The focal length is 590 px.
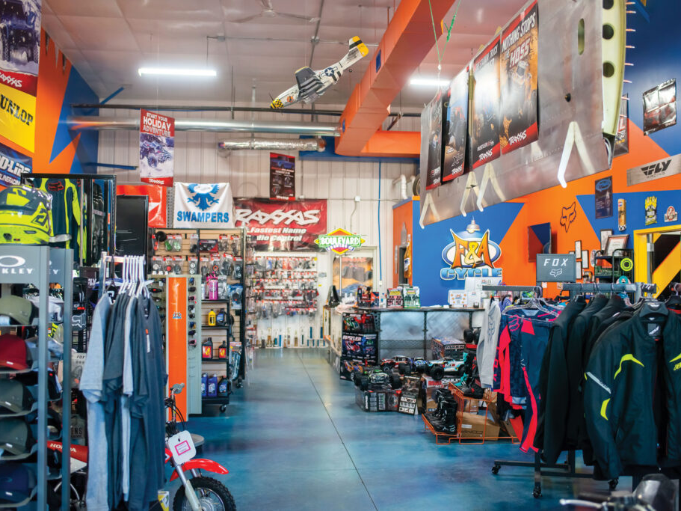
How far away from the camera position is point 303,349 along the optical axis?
14.1 metres

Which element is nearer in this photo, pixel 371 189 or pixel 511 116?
pixel 511 116

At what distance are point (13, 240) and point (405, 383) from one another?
533 centimetres

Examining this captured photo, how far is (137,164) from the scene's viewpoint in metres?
13.6

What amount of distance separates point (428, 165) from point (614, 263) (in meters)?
5.04

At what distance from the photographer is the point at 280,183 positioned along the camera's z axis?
12838 millimetres

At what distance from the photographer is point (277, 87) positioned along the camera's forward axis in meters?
12.6

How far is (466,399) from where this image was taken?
19.7 feet

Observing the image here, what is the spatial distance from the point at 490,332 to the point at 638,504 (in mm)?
3688

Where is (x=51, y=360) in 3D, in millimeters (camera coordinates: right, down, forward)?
(-1686, 610, 3468)

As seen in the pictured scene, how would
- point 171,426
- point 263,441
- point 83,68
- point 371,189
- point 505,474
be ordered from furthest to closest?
point 371,189
point 83,68
point 263,441
point 505,474
point 171,426

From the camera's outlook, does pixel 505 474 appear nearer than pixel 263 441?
Yes

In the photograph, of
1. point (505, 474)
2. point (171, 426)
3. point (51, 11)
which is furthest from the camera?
point (51, 11)

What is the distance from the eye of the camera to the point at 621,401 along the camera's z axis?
2933mm

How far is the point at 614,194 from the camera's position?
337 inches

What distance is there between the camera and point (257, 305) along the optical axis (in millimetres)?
14201

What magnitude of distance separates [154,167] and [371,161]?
6.60 meters

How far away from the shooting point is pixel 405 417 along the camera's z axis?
7.22 m

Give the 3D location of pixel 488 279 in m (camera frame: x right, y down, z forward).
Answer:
(2.68, 0.43, 10.56)

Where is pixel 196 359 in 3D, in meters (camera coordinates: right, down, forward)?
(-1.68, 1.21, 6.89)

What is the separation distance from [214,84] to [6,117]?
18.3 feet

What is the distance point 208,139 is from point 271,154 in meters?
2.04

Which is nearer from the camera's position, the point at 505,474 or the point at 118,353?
the point at 118,353
